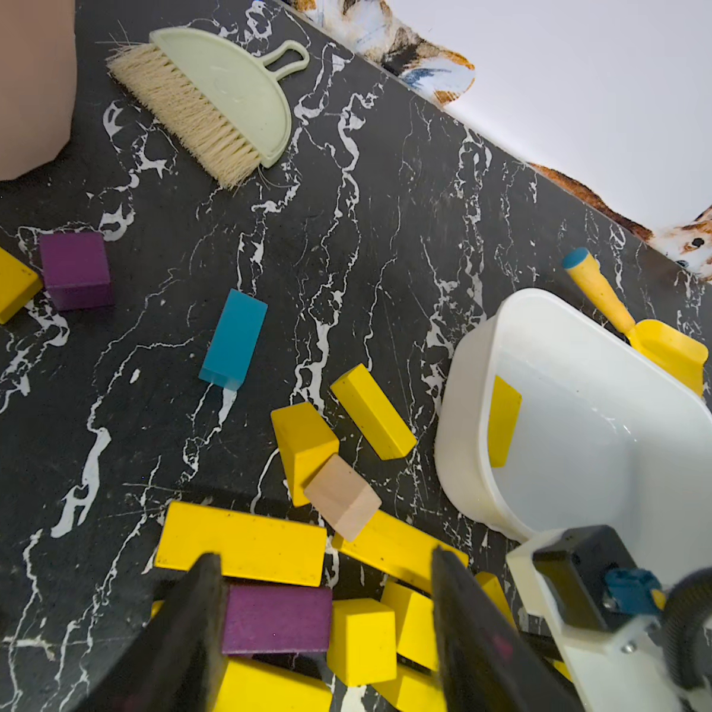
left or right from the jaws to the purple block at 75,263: left
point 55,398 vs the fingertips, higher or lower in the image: higher
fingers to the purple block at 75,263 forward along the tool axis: 14 cm
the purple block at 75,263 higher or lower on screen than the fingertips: higher
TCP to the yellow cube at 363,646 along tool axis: 6 cm
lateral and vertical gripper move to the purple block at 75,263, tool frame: left 13 cm and up 3 cm
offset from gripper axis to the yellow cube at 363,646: right 2 cm and down 14 cm
